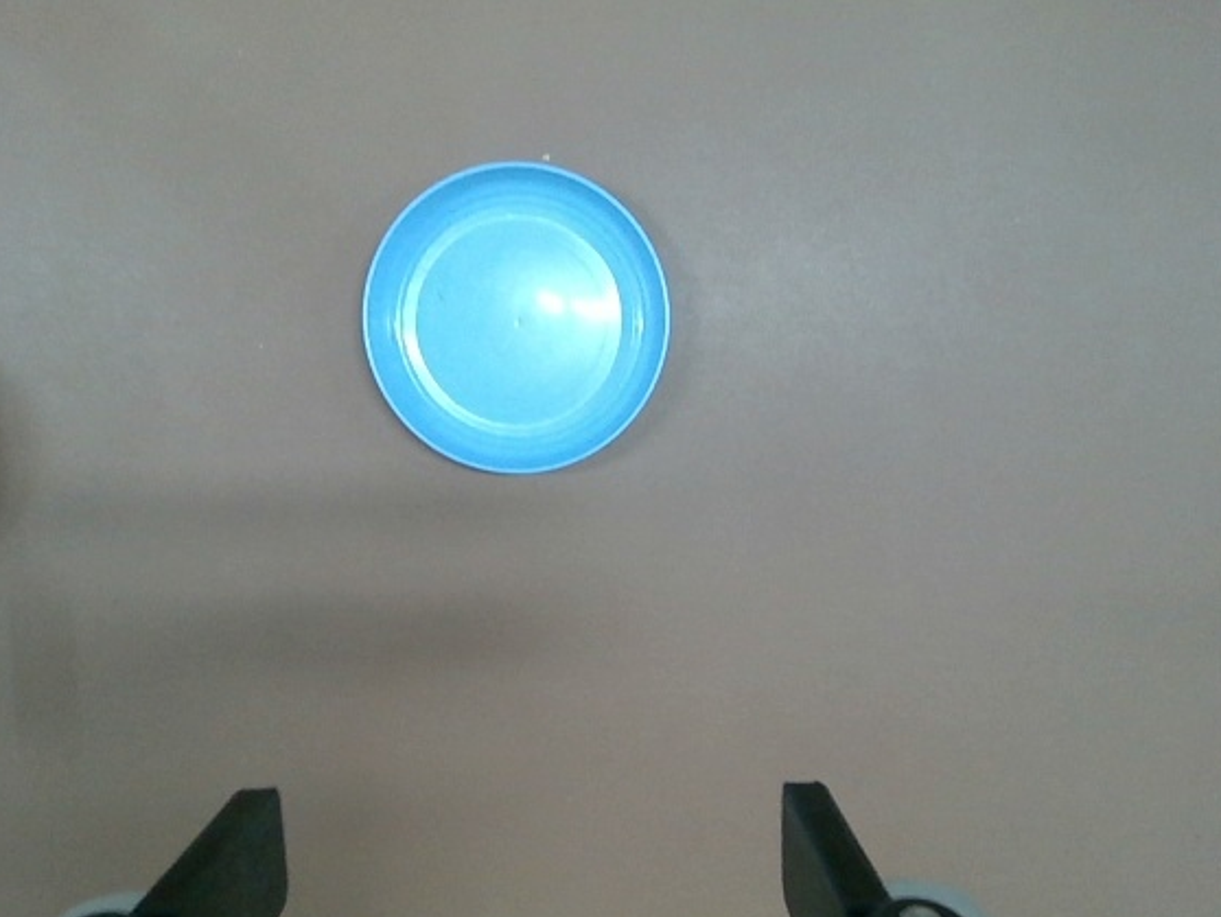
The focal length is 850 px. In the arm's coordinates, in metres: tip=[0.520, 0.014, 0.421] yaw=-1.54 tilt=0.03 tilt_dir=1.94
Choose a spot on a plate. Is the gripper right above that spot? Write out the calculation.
Plate: at (519, 318)
Spot straight below the gripper: (583, 502)
Error right in the picture ≈ -0.039 m
Error up in the picture ≈ 0.124 m
Picture right, in the arm's axes = (cos(yaw), sin(yaw)) = (cos(-1.54), sin(-1.54)) = (0.031, -1.000)
Picture up, in the arm's axes = (-sin(yaw), cos(yaw)) = (1.000, 0.031)
Move = error right × picture right + error up × picture up = -0.039 × (0.031, -1.000) + 0.124 × (1.000, 0.031) = (0.123, 0.043) m
New position = tip + move = (0.520, 0.014) + (0.123, 0.043) = (0.643, 0.057) m
Distance to move = √(0.123² + 0.043²) = 0.130 m
Lined up (within 0.02 m)? 0.130 ≥ 0.02, so no
